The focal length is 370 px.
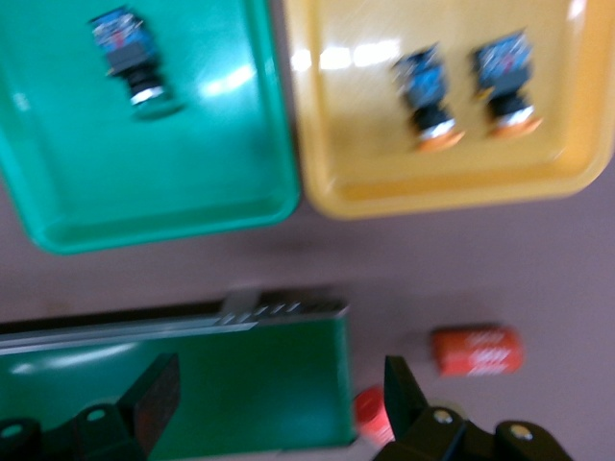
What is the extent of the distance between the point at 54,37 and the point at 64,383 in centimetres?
30.5

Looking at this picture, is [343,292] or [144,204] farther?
[343,292]

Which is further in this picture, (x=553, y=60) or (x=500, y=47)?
(x=553, y=60)

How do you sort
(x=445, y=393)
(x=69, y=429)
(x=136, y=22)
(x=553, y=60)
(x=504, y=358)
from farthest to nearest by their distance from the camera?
(x=445, y=393), (x=504, y=358), (x=553, y=60), (x=136, y=22), (x=69, y=429)

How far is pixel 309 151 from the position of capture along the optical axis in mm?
315

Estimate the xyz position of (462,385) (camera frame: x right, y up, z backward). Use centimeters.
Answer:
(18.2, -18.3, -43.9)

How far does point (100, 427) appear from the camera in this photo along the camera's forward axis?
102 millimetres

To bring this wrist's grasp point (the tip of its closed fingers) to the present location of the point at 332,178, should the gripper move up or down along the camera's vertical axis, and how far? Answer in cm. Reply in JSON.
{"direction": "up", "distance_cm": 11.0}

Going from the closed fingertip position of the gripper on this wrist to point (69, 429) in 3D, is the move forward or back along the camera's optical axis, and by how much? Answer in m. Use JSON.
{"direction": "back", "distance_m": 0.061}

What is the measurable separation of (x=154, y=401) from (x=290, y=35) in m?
0.267

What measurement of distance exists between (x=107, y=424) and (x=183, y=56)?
11.68 inches

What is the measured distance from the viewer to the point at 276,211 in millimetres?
339

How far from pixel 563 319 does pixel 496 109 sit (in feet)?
0.833

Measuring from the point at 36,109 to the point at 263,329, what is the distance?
0.281 metres

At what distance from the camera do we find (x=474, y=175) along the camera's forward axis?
0.346 metres

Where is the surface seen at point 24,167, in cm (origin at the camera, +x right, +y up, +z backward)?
(-25.6, 5.8, -33.0)

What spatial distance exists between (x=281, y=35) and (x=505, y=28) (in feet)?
0.619

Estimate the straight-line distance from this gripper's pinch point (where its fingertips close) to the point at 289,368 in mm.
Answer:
188

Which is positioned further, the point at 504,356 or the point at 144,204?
the point at 504,356

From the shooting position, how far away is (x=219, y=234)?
369mm

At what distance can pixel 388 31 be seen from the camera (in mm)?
309

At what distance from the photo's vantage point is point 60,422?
1.171 feet

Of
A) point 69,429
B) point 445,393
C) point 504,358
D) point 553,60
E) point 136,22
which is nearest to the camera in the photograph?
point 69,429

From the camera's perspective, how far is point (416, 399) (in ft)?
0.383

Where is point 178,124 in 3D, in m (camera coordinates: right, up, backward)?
(-0.118, 0.097, -0.332)

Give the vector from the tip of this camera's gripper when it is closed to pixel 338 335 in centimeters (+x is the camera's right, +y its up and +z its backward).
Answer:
(3.6, -3.2, -16.7)

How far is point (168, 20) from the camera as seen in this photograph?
305 mm
